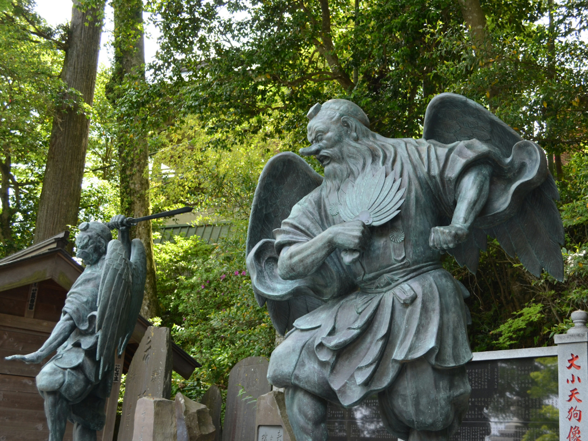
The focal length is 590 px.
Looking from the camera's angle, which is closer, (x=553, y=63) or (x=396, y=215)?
(x=396, y=215)

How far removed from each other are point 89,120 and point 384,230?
1081 centimetres

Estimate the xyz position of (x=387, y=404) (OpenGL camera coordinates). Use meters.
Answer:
(0.33, -0.64, -2.06)

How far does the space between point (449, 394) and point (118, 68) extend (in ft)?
41.7

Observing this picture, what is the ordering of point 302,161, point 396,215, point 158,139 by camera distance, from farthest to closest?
1. point 158,139
2. point 302,161
3. point 396,215

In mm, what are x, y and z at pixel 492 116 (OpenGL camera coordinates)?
(766, 402, -2287)

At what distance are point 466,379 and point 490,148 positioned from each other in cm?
82

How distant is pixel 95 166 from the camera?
15.2m

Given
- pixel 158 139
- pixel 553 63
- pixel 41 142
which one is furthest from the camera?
pixel 41 142

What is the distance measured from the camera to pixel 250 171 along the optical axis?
10844mm

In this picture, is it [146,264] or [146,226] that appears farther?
[146,226]

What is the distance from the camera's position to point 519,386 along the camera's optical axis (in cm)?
490

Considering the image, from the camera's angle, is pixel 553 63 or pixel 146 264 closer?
pixel 146 264

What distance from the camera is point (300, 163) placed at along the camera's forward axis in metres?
2.58

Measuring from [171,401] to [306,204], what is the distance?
337 centimetres

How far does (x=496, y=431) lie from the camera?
15.9 ft

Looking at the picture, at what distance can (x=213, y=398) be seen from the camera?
679 cm

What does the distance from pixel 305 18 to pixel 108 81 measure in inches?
340

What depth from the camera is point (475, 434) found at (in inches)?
195

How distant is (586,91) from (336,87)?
13.4ft

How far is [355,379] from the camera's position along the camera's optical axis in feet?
6.56

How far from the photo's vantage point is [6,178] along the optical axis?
42.4 feet

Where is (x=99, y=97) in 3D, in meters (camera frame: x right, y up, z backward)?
(-4.71, 2.98, -14.34)
